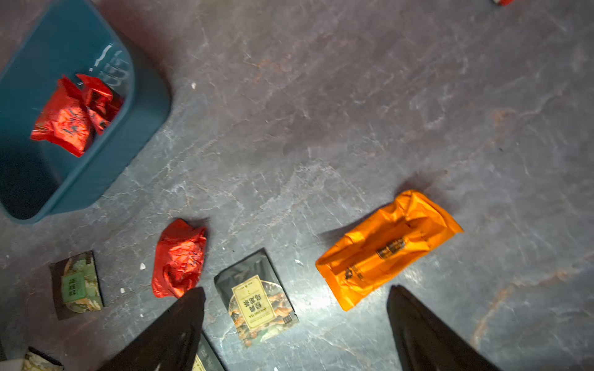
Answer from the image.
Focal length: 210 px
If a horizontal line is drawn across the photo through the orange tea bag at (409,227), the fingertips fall below it.
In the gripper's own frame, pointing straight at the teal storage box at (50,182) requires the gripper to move down.
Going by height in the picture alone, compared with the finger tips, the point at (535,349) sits lower.
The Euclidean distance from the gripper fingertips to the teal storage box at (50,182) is 16.4 inches.
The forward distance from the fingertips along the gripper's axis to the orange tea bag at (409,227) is 4.0 inches.
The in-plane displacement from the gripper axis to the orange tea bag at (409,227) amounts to 4.4 inches to the right and 1.5 inches down.
